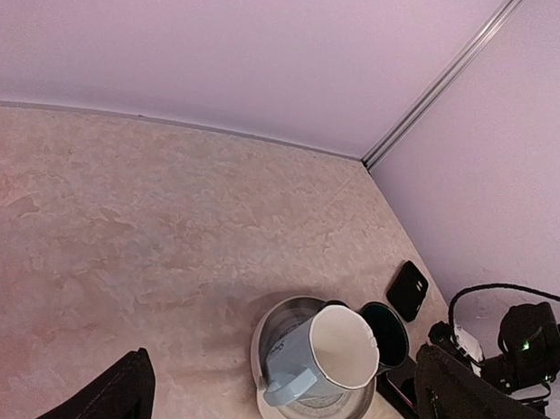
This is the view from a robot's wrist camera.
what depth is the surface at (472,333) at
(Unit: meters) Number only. 0.655
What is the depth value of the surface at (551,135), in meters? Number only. 0.525
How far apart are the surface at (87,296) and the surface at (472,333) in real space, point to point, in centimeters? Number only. 80.6
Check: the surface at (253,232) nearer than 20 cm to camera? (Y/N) N
